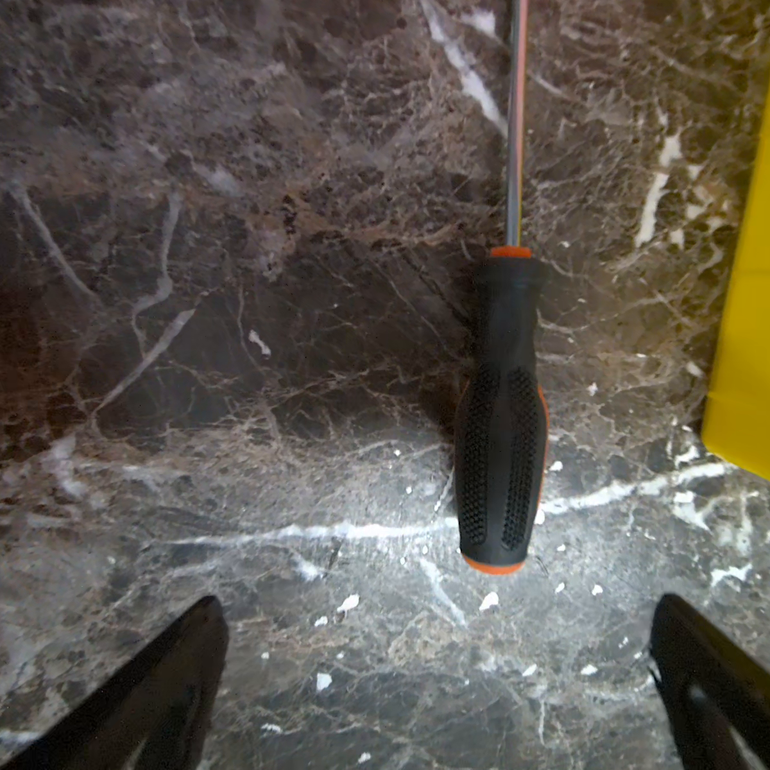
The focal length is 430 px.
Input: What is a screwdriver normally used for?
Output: It is used for tightening or loosening screws.
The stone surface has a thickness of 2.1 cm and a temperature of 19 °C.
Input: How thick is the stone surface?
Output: 2.1 cm
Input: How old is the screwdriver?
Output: Can't tell from the photo.
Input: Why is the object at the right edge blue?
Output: It's yellow, not blue.
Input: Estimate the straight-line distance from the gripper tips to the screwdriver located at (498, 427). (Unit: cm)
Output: 5.6
